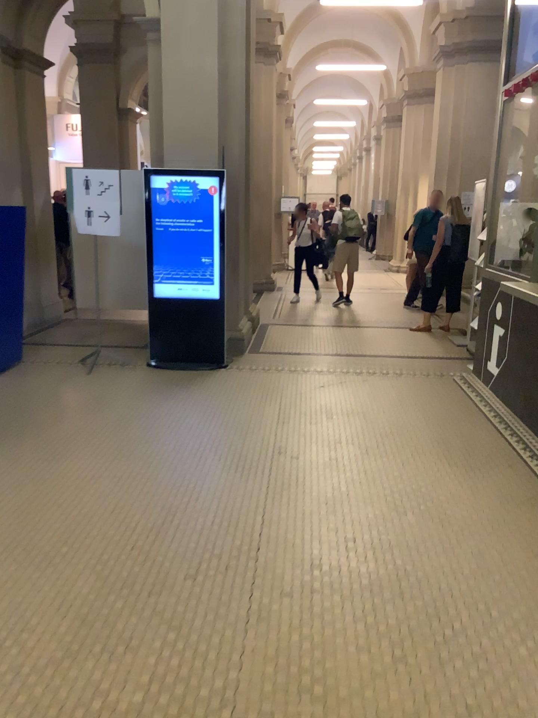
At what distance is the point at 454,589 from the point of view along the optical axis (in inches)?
93.5

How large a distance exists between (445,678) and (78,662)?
119 centimetres

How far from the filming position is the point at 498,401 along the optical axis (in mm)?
4461

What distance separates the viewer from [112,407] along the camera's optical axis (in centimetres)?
434

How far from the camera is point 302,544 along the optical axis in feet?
8.75

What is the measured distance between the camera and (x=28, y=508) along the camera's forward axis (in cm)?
294

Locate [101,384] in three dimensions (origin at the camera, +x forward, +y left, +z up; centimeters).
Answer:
(481, 134, -27)

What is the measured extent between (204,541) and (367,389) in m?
2.38

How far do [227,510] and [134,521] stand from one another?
0.45m

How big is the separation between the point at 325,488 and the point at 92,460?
136 centimetres

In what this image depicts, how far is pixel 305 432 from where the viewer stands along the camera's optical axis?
395cm

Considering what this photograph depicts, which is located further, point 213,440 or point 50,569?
point 213,440

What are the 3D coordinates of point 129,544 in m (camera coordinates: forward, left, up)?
(2.64, 0.61, -0.85)

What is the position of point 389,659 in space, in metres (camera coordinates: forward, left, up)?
(1.99, -0.40, -1.02)

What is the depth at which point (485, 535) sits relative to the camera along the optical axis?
277cm

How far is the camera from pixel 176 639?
207 centimetres

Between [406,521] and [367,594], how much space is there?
62cm

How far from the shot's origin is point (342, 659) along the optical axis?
199cm

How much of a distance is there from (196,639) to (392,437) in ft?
7.05
